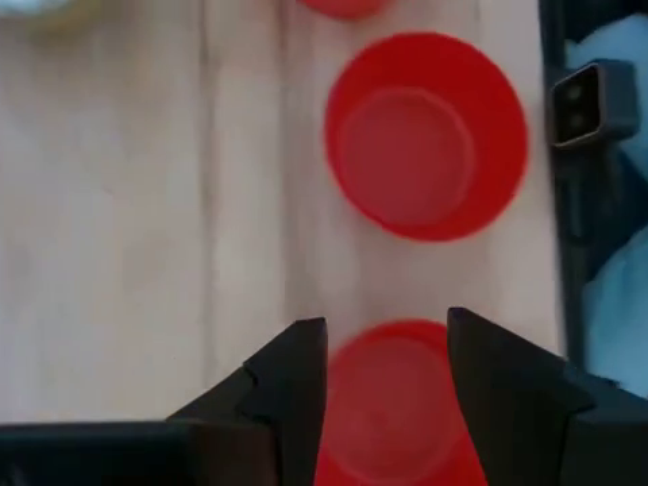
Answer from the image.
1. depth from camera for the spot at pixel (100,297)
25.4 cm
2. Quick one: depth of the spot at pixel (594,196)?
27.3 cm
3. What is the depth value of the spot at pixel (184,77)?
27.0 cm
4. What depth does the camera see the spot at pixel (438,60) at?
25.9 cm
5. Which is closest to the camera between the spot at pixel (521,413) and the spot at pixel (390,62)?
The spot at pixel (521,413)
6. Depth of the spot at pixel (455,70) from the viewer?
26.1 cm
